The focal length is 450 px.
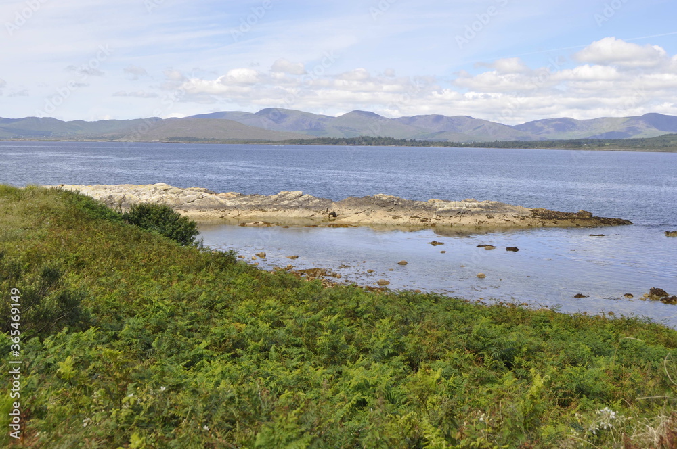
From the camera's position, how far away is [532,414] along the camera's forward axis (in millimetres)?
6367

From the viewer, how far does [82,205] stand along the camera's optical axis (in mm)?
23938

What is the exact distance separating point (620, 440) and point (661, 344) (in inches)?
460

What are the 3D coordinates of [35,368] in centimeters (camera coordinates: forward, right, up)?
(696, -474, -225)

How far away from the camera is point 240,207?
55469 millimetres

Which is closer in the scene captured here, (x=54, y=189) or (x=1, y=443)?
(x=1, y=443)

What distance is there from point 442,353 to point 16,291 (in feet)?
29.4

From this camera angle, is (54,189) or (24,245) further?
(54,189)

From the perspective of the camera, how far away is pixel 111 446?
5.34 meters

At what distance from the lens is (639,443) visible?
16.5 ft

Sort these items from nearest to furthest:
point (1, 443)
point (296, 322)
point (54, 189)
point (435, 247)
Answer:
point (1, 443), point (296, 322), point (54, 189), point (435, 247)

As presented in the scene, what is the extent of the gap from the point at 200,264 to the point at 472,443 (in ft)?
47.3

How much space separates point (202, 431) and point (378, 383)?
3153 mm

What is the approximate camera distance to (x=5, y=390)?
6.24m

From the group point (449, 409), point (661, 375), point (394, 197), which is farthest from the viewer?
point (394, 197)

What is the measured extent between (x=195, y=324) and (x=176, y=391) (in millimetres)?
3630

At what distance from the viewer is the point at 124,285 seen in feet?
41.2

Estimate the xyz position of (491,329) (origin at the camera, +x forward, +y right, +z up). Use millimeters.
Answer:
(12867, 4431, -3042)

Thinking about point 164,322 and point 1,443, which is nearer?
point 1,443

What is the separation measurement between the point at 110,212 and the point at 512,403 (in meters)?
24.4

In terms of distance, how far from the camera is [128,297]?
11625 millimetres

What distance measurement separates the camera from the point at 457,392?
299 inches

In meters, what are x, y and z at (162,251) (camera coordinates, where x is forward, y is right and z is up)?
(18.45, -7.28, -1.11)
